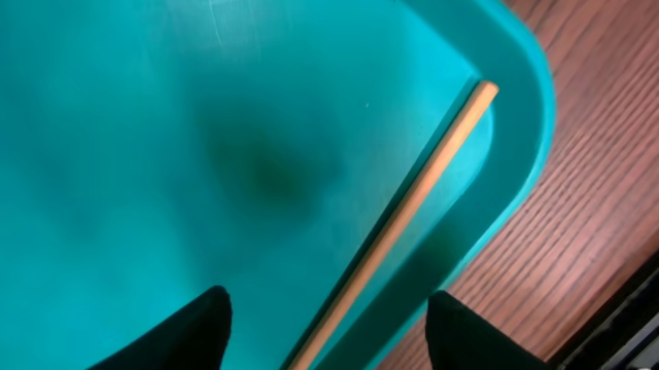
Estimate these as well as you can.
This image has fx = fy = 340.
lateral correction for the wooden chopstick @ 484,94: right
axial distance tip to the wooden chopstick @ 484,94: 6.0 centimeters
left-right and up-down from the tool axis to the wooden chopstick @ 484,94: 6.0 centimeters to the right, 4.8 centimeters up
